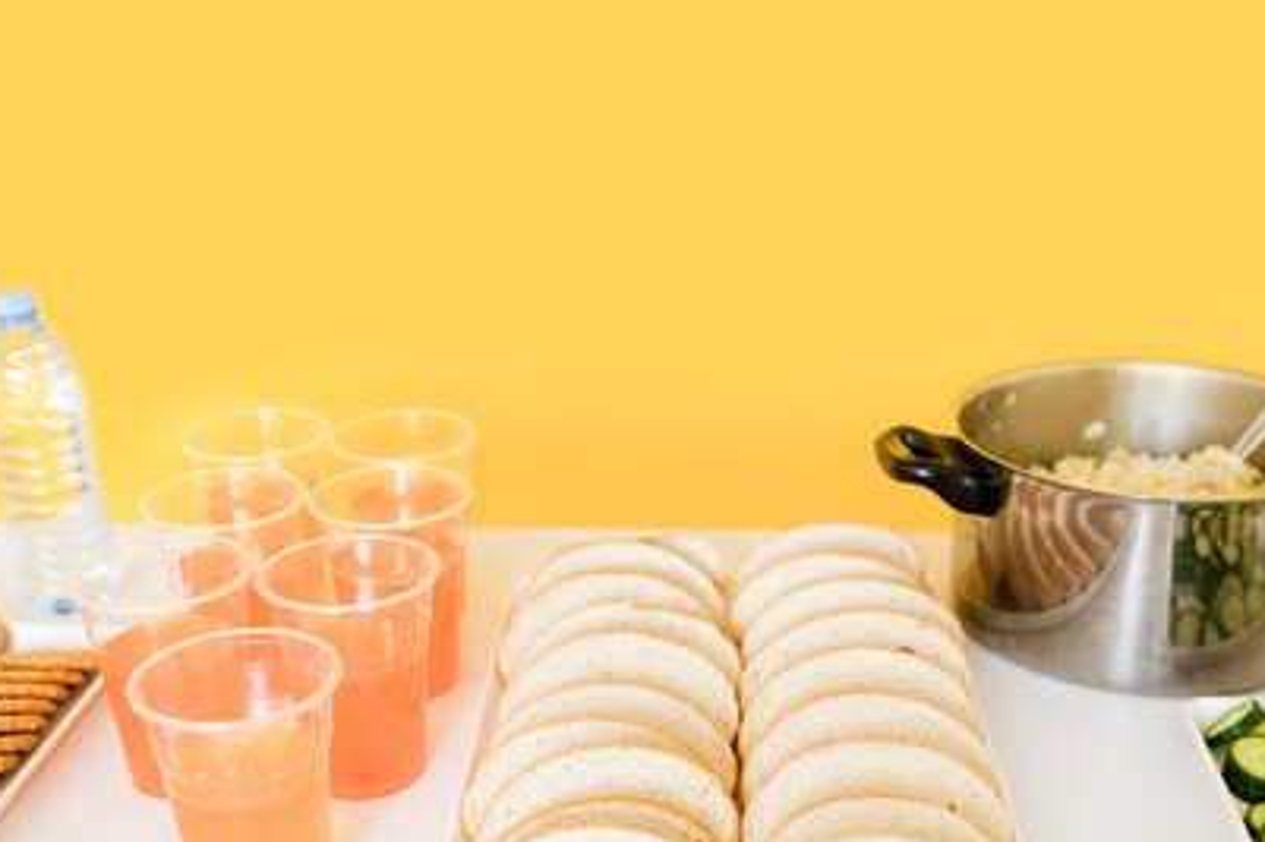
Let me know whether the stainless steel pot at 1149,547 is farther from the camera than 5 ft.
no
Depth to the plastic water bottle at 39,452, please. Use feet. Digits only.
3.8
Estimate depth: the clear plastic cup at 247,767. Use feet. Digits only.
2.7
